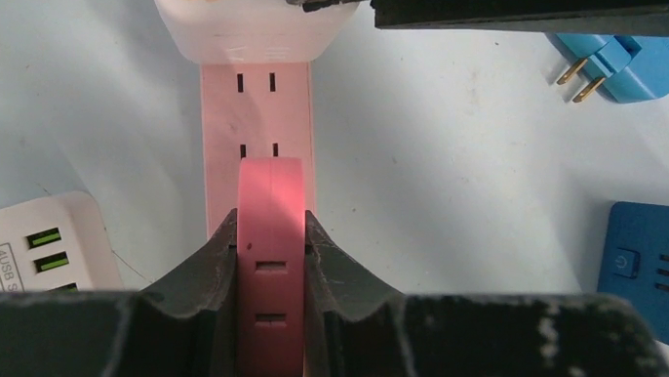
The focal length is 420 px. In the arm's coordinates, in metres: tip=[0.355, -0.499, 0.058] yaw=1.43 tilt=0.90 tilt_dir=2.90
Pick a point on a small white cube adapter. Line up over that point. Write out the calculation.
Small white cube adapter: pixel (30, 247)
Where the gripper would land: (263, 211)
Offset right in the image ~ -0.089 m
Offset up in the image ~ -0.011 m
Image right, in the arm's axes = (cos(yaw), sin(yaw)) = (cos(1.43), sin(1.43)) = (0.140, 0.990)
Image up, in the arm's axes = (-sin(yaw), cos(yaw)) = (-0.990, 0.140)
Move = offset right * image right + offset up * image up = -0.089 * (0.140, 0.990) + (-0.011) * (-0.990, 0.140) = (-0.002, -0.090) m
Target = tip + move = (0.355, -0.499) + (-0.002, -0.090) = (0.353, -0.589) m
Length of the move = sqrt((-0.002)**2 + (-0.090)**2) = 0.090 m
Lined up already (within 0.02 m)? 0.090 >= 0.02, so no
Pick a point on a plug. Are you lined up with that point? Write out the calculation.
Plug: pixel (645, 276)
Where the gripper would land: (263, 211)
Offset right in the image ~ 0.171 m
Offset up in the image ~ -0.031 m
Image right, in the arm's axes = (cos(yaw), sin(yaw)) = (cos(1.43), sin(1.43)) = (0.140, 0.990)
Image up, in the arm's axes = (-sin(yaw), cos(yaw)) = (-0.990, 0.140)
Move = offset right * image right + offset up * image up = 0.171 * (0.140, 0.990) + (-0.031) * (-0.990, 0.140) = (0.055, 0.165) m
Target = tip + move = (0.355, -0.499) + (0.055, 0.165) = (0.410, -0.334) m
Length of the move = sqrt(0.055**2 + 0.165**2) = 0.174 m
Lined up (within 0.02 m)? 0.174 >= 0.02, so no
